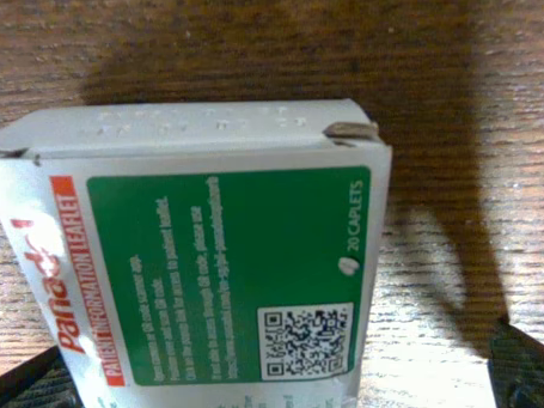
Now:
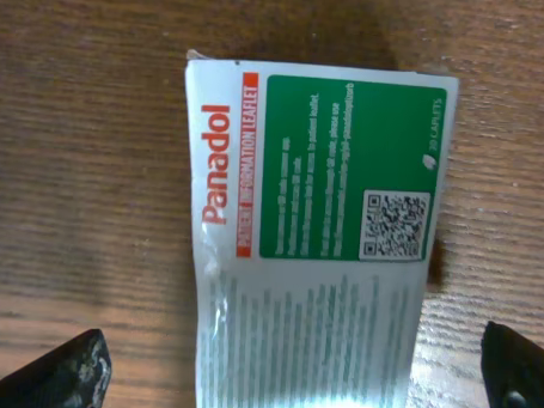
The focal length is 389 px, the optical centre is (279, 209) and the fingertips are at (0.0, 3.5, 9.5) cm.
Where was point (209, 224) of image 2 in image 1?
[70, 351]
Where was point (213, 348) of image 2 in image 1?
out of view
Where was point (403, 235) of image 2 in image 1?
[318, 352]
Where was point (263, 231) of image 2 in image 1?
[133, 360]
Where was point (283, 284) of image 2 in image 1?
[173, 407]
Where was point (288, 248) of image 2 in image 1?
[170, 374]
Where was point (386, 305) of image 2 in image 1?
out of view
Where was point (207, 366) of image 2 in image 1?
out of view
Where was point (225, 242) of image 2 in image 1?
[92, 371]
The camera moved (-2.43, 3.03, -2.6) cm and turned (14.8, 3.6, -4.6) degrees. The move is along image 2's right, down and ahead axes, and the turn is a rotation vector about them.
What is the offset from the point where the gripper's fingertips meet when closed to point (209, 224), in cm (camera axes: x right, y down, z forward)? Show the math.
In image 1: (70, 351)
Lens distortion: small
Corrected for the turn = (70, 351) rotated by (-14.8, -3.6, 4.6) degrees = (-13, 466)
Disparity in y = 466 - 224 = 242 px
Pixels from centre = 466 - 209 = 257 px
Depth = (focal length * move down - pixels from centre * move ahead) / disparity = (389 * 3.03 - 257 * (-2.6)) / 242 = (1178.67 - (-668.2)) / 242 = 1846.87 / 242 = 7.6 cm
Right of the camera = (x - centre x) * depth / focal length = (209 - 279) * 7.6 / 389 = -1.4 cm
Down from the camera = (y - centre y) * depth / focal length = (224 - 209) * 7.6 / 389 = 0.3 cm
Offset = (right, down, depth) - fingertips = (-1.4, 0.3, 7.6) - (0.0, 3.5, 9.5) = (-1.4, -3.2, -1.9) cm
Is that point where the fingertips would close? no
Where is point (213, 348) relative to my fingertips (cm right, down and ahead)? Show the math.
In image 1: out of view, so can't triangulate
Depth: about 8.2 cm
Right of the camera = (x - centre x) * depth / focal length = (213 - 279) * 8.2 / 389 = -1.4 cm
Down from the camera = (y - centre y) * depth / focal length = (348 - 209) * 8.2 / 389 = 2.9 cm
Offset = (right, down, depth) - fingertips = (-1.4, 2.9, 8.2) - (0.0, 3.5, 9.5) = (-1.4, -0.6, -1.3) cm
Is that point where the fingertips would close? maybe
